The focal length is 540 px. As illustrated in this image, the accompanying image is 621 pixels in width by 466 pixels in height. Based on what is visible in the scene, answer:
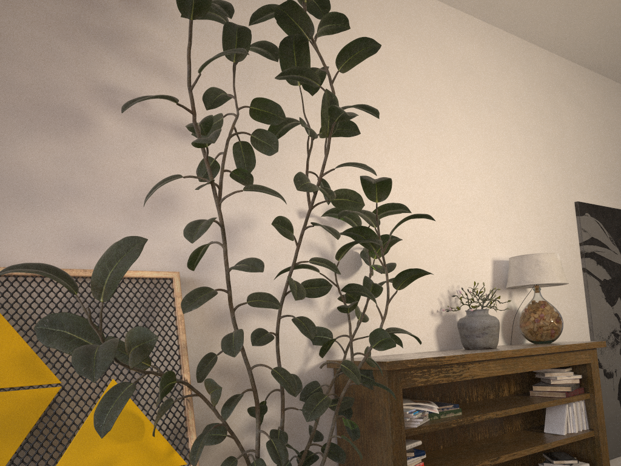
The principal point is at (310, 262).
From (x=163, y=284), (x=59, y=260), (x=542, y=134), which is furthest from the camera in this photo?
(x=542, y=134)

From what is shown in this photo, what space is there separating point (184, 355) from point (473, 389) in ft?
6.37

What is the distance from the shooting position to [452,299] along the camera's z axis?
339 cm

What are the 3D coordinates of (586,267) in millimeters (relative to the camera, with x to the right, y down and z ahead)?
(2205, 43, 4295)

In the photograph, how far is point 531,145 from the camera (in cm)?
414

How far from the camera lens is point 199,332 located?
240cm

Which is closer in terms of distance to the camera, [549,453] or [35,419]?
[35,419]

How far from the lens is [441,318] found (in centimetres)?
330

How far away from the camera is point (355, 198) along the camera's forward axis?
2.20 m

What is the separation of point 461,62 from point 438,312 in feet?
5.90

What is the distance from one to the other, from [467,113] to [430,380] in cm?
203

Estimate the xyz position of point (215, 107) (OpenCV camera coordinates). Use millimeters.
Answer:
(-416, -681, 2352)

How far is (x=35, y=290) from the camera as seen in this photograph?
1977 millimetres

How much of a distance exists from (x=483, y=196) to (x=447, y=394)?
4.57 ft

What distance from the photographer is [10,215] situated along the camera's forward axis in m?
2.03

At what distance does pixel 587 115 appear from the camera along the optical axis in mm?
4713

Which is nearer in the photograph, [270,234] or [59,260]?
[59,260]

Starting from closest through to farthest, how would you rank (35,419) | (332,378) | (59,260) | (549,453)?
1. (35,419)
2. (59,260)
3. (332,378)
4. (549,453)

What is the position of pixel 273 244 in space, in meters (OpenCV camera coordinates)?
(-0.19, -0.09, 2.68)

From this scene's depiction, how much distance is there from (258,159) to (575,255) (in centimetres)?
289

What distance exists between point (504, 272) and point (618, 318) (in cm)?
150

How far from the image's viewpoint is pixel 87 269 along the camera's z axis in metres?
2.09

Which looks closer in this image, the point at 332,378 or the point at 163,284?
the point at 163,284
